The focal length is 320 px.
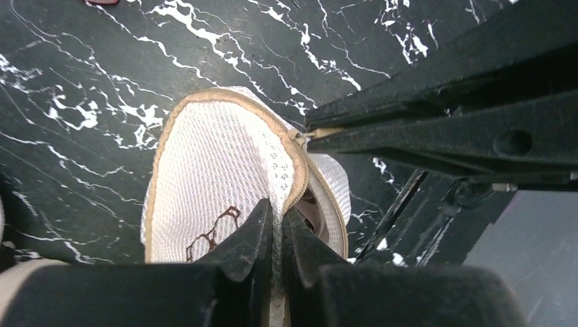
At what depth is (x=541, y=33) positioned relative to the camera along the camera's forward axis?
8.8 centimetres

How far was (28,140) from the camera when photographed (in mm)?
271

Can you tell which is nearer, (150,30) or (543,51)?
(543,51)

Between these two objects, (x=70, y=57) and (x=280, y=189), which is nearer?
(x=280, y=189)

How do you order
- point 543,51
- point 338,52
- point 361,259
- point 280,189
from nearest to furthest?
point 543,51, point 280,189, point 338,52, point 361,259

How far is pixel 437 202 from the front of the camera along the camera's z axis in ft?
1.295

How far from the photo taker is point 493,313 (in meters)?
0.030

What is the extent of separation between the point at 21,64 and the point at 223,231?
10.11 inches

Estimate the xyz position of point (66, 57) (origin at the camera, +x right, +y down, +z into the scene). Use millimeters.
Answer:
(-198, -94, 274)

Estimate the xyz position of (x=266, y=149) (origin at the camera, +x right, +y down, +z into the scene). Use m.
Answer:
(-0.010, -0.006, 0.136)

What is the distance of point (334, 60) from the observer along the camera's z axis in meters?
0.342

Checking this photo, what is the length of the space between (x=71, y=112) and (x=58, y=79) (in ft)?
0.101

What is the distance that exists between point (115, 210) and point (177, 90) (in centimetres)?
13.0

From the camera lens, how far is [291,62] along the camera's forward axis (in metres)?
0.330

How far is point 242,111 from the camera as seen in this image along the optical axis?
147 millimetres

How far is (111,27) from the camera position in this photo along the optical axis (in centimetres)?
28.2

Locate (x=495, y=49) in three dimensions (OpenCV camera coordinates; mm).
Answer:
(63, -34, 96)

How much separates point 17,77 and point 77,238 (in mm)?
151

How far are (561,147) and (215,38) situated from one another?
0.291 m

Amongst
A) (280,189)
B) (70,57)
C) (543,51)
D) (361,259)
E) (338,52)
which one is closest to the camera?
(543,51)

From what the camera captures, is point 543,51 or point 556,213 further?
point 556,213

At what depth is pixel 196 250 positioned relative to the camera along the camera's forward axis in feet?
0.556

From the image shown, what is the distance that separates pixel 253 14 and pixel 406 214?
11.21 inches
